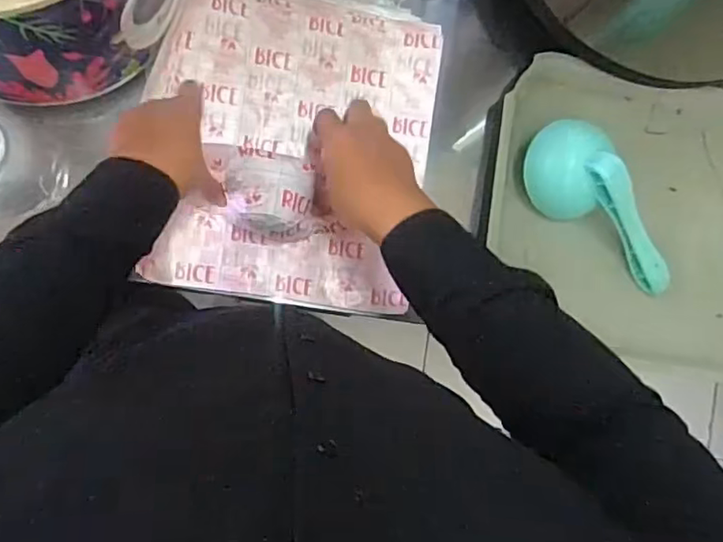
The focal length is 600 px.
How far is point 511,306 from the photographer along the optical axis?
0.416 metres

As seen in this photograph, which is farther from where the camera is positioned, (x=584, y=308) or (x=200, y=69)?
(x=584, y=308)

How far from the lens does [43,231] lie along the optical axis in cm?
39.3

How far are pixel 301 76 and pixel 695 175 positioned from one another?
424mm

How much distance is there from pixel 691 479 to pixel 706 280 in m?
0.373

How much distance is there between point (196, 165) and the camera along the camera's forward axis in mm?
491

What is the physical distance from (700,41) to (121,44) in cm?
56.3

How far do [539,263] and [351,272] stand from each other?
0.195m

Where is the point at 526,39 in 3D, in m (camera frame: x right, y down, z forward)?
(0.166, -0.234, 0.629)

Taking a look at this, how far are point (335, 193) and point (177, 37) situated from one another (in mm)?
211

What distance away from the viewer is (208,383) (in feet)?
1.458

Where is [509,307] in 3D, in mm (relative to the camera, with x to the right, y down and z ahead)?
(100, 25, 417)

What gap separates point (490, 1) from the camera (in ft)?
2.139

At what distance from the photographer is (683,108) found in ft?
2.142

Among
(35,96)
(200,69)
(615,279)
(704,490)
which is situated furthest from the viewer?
(615,279)

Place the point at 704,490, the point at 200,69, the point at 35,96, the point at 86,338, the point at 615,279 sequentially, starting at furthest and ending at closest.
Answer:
the point at 615,279 → the point at 200,69 → the point at 35,96 → the point at 86,338 → the point at 704,490

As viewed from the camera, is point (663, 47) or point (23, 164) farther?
point (663, 47)

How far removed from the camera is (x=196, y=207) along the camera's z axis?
550 millimetres

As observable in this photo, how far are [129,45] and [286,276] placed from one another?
0.235 metres

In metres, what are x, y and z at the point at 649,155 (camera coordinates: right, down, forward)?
(0.305, -0.123, 0.664)

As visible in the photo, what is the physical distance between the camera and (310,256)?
572mm

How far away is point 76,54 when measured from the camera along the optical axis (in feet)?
1.451

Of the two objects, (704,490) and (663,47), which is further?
(663,47)
